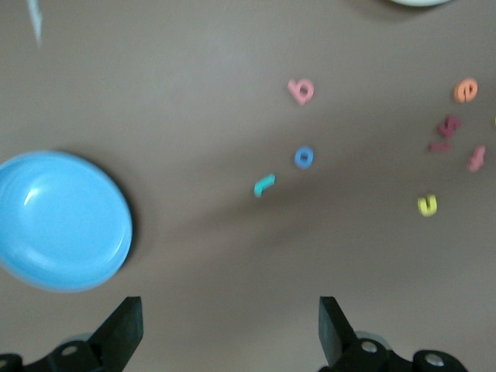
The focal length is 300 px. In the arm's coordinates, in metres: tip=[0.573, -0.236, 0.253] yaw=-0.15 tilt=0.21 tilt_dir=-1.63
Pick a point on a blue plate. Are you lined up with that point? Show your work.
Blue plate: pixel (66, 224)
Where the gripper would land: (238, 178)
Error right in the picture ~ -0.247 m
Error up in the picture ~ -0.061 m
Picture right, in the arm's axes = (cos(yaw), sin(yaw)) = (cos(-0.15), sin(-0.15)) = (0.989, -0.149)
Picture up, in the arm's axes = (-sin(yaw), cos(yaw)) = (0.149, 0.989)
Move = error right * picture right + error up * picture up = -0.247 * (0.989, -0.149) + (-0.061) * (0.149, 0.989) = (-0.253, -0.024) m
Goal = tip + move = (0.573, -0.236) + (-0.253, -0.024) = (0.320, -0.260) m
Distance to move = sqrt((-0.253)**2 + (-0.024)**2) = 0.254 m
Lined up (within 0.02 m)? 0.254 >= 0.02, so no
